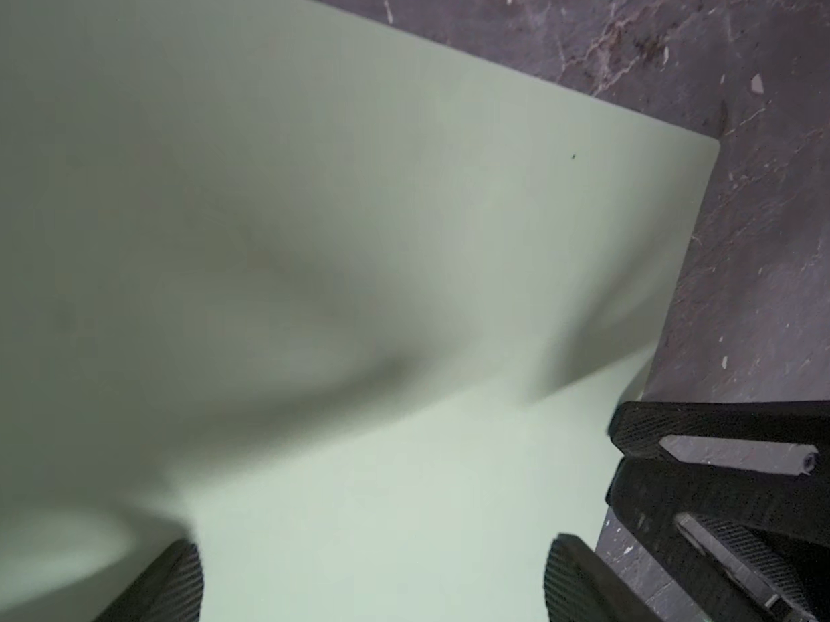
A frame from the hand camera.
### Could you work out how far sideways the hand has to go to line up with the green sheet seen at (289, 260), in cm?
left 1.5 centimeters

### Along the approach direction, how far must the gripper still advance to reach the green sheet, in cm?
roughly 2.1 centimeters

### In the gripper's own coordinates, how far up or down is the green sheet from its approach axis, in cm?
up 5.7 centimeters

